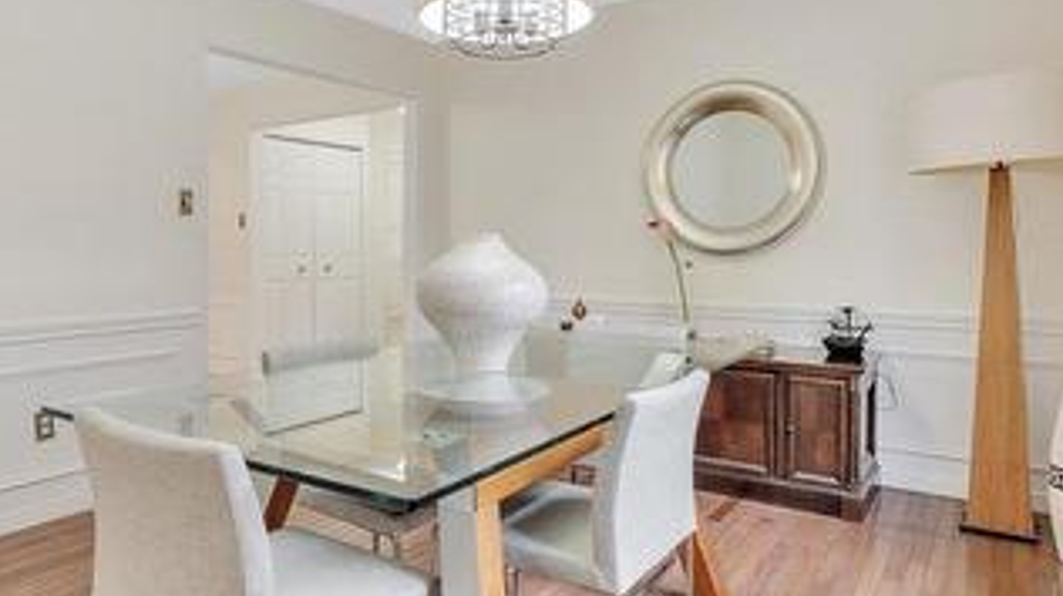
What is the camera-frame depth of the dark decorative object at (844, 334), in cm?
296.5
